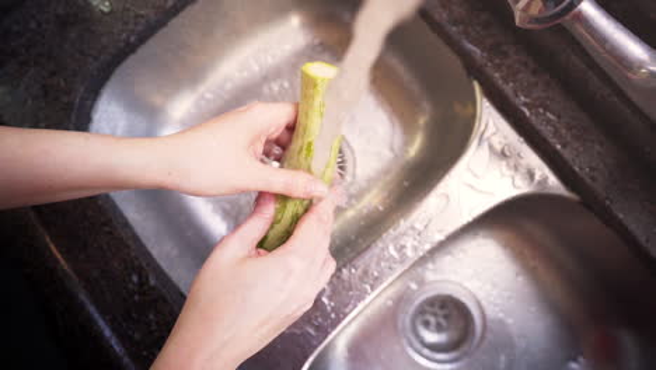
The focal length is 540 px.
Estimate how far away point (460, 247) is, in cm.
70.3
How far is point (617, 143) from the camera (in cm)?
59.6
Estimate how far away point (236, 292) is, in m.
0.470
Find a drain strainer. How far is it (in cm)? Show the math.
Pixel: (442, 324)
Endpoints: (415, 358), (467, 290)
Apparent size = sqrt((467 - 415)**2 + (358 - 290)**2) = 86 px
True size ~ 11.0 cm
Distance from the camera = focal length * true size / apparent size = 540 * 11.0 / 86 = 69.1 cm
